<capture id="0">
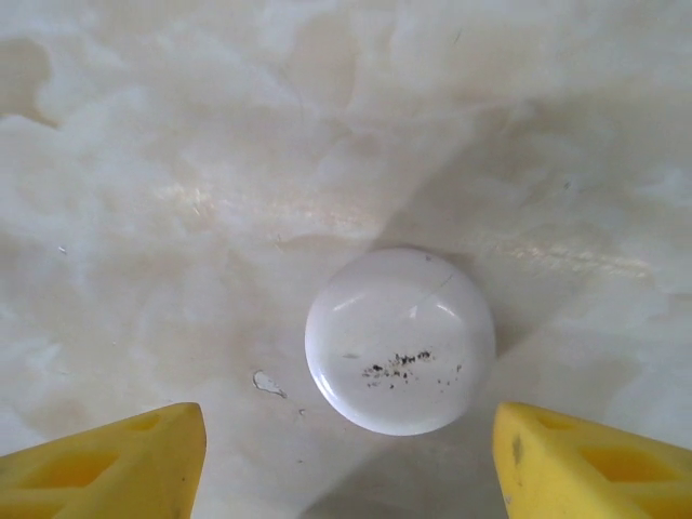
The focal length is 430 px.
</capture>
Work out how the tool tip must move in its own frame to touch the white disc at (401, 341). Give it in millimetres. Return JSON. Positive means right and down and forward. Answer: {"right_mm": 13, "down_mm": -12, "forward_mm": 14}
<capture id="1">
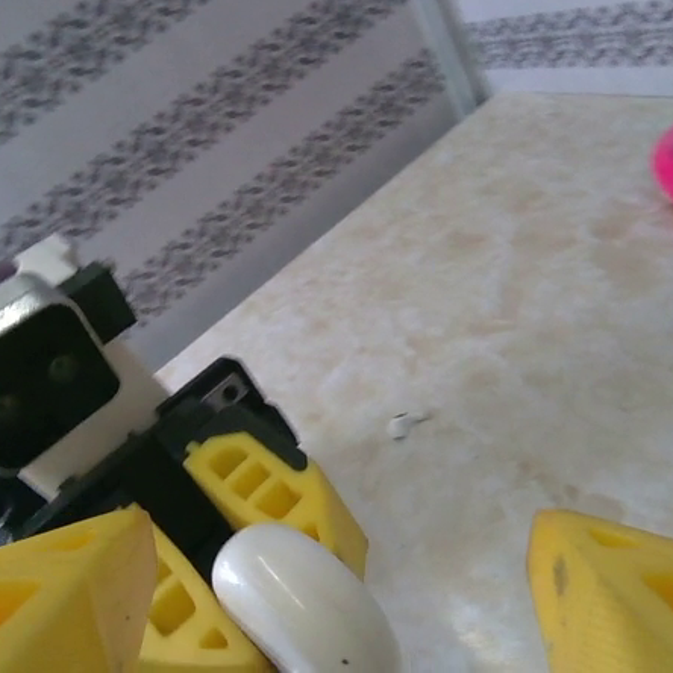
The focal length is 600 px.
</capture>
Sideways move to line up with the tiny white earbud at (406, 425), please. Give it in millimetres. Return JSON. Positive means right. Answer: {"right_mm": 56}
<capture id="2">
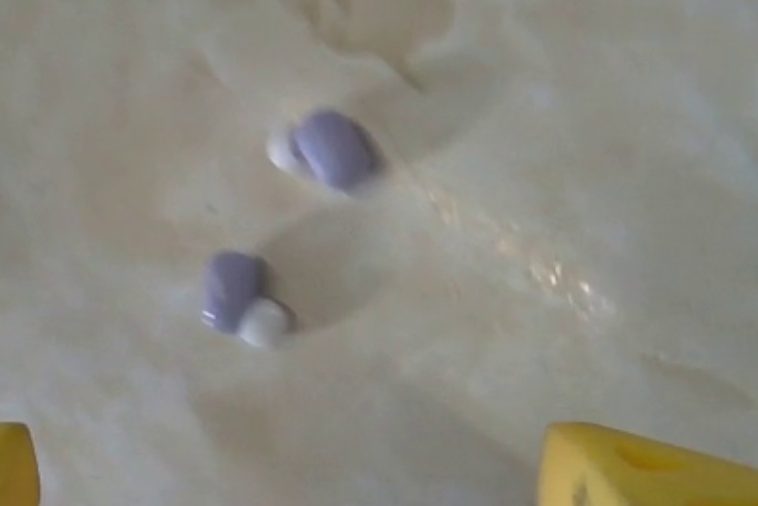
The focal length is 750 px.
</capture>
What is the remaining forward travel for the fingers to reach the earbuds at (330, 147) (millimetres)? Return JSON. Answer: {"result_mm": 102}
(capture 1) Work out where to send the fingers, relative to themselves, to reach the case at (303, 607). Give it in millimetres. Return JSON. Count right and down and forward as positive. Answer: {"right_mm": -7, "down_mm": 32, "forward_mm": 13}
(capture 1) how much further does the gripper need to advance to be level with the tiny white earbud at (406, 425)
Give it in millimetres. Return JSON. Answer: {"result_mm": 324}
